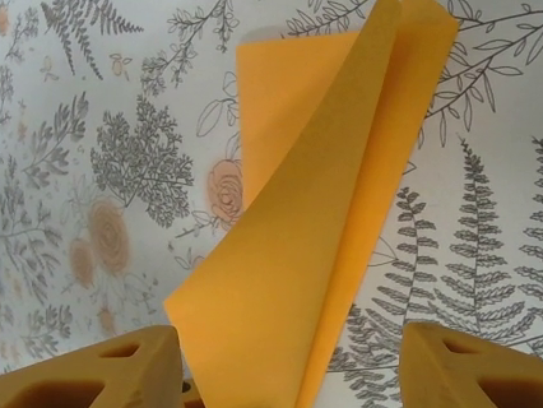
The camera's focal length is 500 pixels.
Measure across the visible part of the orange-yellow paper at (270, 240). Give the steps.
True size ≈ 13.0 cm
Edges: (207, 407), (350, 33)
Size in the image = √((350 − 207)² + (407 − 33)²) = 400 px
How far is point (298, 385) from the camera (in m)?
0.174
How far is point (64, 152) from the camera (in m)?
0.287
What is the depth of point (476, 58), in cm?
12.6
